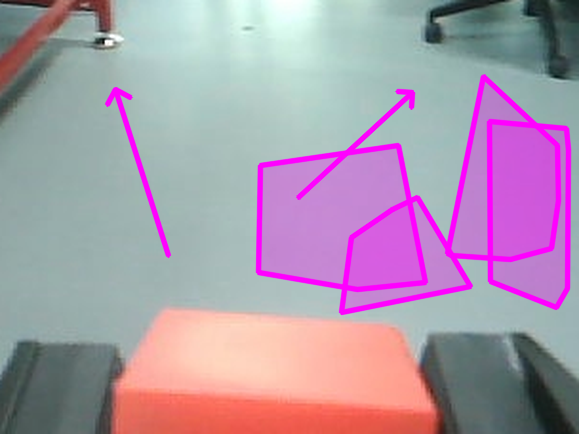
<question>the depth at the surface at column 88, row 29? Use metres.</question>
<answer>The depth is 2.67 metres.</answer>
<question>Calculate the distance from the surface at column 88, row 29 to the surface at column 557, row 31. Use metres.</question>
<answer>About 1.30 metres.</answer>
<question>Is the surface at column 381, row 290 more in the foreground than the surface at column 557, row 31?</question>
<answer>yes</answer>
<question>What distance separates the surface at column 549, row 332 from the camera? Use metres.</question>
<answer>That's 1.62 metres.</answer>
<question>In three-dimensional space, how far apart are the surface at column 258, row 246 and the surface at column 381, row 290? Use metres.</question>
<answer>Approximately 0.26 metres.</answer>
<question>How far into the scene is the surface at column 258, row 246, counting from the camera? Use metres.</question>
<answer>Maybe 1.81 metres.</answer>
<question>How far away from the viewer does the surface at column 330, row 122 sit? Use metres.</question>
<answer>2.22 metres from the camera.</answer>
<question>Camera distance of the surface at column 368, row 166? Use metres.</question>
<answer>2.05 metres.</answer>
